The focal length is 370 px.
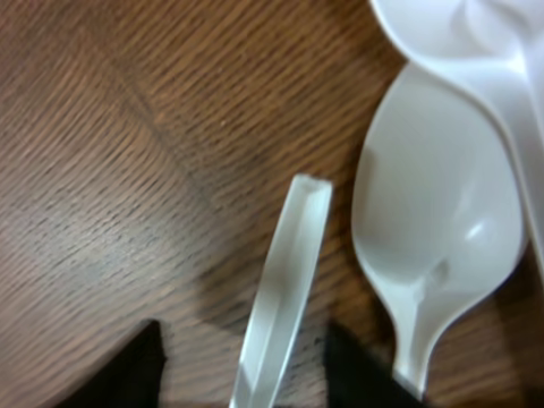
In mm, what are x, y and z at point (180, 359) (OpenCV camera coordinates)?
(-28, 48, 111)

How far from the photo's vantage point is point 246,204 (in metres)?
0.10

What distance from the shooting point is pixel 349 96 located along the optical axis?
86 millimetres

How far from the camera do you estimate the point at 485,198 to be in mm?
83

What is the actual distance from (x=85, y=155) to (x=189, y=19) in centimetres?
4.8

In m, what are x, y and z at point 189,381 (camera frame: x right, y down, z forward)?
(-0.026, 0.055, 0.113)

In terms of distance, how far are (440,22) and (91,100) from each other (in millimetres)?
87

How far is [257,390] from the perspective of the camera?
0.352ft

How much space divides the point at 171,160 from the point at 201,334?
5.2 centimetres

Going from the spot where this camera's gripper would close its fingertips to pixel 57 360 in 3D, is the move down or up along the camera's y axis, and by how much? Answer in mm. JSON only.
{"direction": "down", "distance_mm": 20}

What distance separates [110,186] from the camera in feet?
0.34

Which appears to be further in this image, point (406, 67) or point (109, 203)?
point (109, 203)

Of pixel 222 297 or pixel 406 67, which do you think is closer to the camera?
pixel 406 67

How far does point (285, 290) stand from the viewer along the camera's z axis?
9.9 cm

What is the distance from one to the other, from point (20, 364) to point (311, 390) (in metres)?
0.10

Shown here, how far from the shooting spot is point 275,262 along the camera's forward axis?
9.8cm

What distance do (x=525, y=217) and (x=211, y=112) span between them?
7.5cm

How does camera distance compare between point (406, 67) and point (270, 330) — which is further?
point (270, 330)

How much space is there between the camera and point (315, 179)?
9.1 centimetres

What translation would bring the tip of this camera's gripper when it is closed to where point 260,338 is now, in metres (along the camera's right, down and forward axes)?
(0.004, 0.003, 0.009)

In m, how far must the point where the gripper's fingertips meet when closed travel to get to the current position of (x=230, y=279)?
0.02

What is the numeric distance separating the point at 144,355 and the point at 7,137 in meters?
0.08

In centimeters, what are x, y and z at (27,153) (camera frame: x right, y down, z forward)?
(-7.4, -1.5, 10.5)

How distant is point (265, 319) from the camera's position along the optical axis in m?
0.10

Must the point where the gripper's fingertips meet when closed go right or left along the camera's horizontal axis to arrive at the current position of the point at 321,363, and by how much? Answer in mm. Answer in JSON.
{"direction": "right", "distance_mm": 21}
